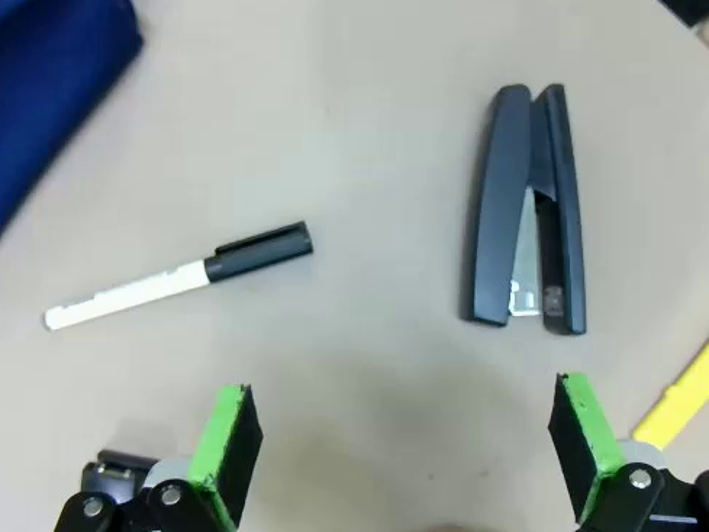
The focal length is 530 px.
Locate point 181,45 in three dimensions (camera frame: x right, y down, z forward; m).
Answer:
(-0.092, -0.115, 0.252)

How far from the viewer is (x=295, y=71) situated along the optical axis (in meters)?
0.255

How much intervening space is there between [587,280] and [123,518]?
0.241 metres

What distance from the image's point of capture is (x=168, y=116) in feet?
0.814

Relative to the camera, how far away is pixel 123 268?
9.47 inches

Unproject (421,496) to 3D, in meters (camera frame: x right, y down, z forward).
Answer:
(0.032, 0.113, 0.242)

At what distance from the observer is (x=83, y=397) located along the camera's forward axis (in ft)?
0.766

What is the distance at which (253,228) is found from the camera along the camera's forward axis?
247mm

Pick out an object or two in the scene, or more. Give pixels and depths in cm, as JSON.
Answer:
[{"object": "pen", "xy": [177, 280], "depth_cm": 24.1}]

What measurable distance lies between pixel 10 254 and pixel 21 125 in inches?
2.74

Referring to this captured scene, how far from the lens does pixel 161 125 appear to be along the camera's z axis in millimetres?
248

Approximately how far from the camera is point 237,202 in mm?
247

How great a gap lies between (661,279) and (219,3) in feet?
0.942

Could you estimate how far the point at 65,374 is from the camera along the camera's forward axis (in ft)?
0.766

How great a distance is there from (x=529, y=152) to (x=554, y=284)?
6.3 centimetres

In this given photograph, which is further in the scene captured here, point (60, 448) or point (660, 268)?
point (660, 268)

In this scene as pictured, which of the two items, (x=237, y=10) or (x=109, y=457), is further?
(x=237, y=10)
